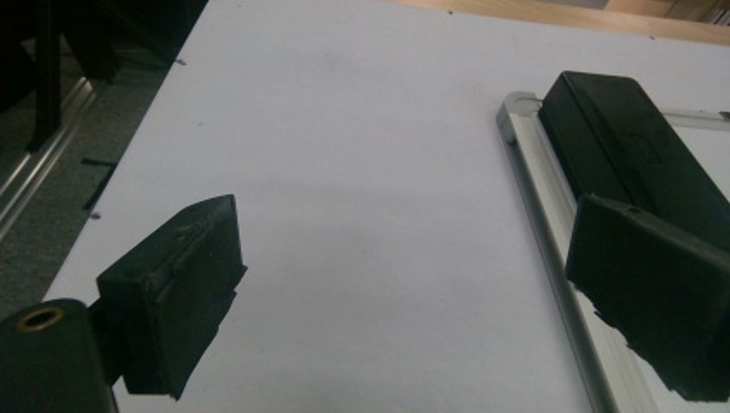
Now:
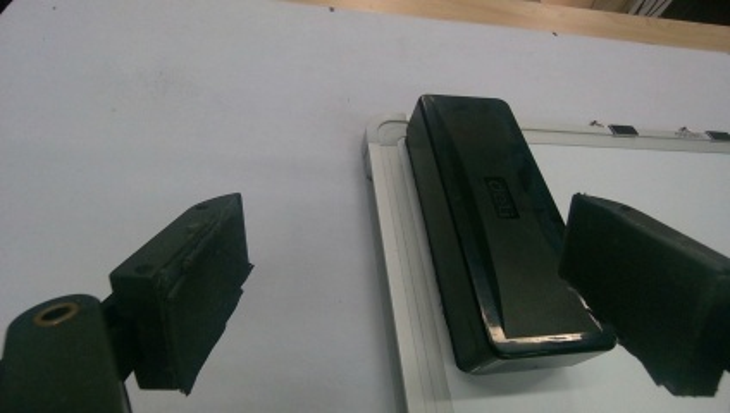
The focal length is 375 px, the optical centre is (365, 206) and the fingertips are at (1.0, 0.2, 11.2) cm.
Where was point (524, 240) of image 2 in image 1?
[674, 180]
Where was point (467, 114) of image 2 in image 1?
[604, 86]
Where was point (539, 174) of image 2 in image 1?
[676, 136]
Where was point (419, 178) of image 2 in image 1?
[560, 138]
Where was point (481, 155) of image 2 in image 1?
[622, 117]
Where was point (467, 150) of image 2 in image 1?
[609, 112]
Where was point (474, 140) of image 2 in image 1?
[614, 106]
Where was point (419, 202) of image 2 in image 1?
[558, 159]
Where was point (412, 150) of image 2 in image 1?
[551, 117]
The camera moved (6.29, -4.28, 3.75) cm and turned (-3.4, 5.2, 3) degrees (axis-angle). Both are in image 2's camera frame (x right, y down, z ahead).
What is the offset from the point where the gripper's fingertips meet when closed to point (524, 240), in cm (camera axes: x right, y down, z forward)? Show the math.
Same point in image 1: (674, 180)
Lens distortion: small
Corrected for the turn = (674, 180) rotated by (3.4, -5.2, -3) degrees = (620, 146)
Parallax in x = 620 - 524 = 96 px
Pixels from centre = 620 - 365 = 255 px
Depth = (focal length * move right - pixels from centre * move ahead) / parallax = (375 * 6.29 - 255 * 3.75) / 96 = (2358.75 - 956.25) / 96 = 1402.5 / 96 = 14.6 cm
Right of the camera = (x - centre x) * depth / focal length = (524 - 365) * 14.6 / 375 = 6.2 cm
Down from the camera = (y - centre y) * depth / focal length = (240 - 206) * 14.6 / 375 = 1.3 cm
Offset = (right, down, depth) - fingertips = (6.2, 1.3, 14.6) - (1.0, 0.2, 11.2) = (5.2, 1.1, 3.4) cm
Between the fingers? no
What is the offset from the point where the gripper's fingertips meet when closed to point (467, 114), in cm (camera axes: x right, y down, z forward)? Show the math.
Same point in image 1: (604, 86)
Lens distortion: small
Corrected for the turn = (604, 86) rotated by (3.4, -5.2, -3) degrees = (556, 57)
Parallax in x = 556 - 467 = 89 px
Pixels from centre = 556 - 365 = 191 px
Depth = (focal length * move right - pixels from centre * move ahead) / parallax = (375 * 6.29 - 191 * 3.75) / 89 = (2358.75 - 716.25) / 89 = 1642.5 / 89 = 18.5 cm
Right of the camera = (x - centre x) * depth / focal length = (467 - 365) * 18.5 / 375 = 5.0 cm
Down from the camera = (y - centre y) * depth / focal length = (114 - 206) * 18.5 / 375 = -4.5 cm
Offset = (right, down, depth) - fingertips = (5.0, -4.5, 18.5) - (1.0, 0.2, 11.2) = (4.0, -4.7, 7.3) cm
Between the fingers? no
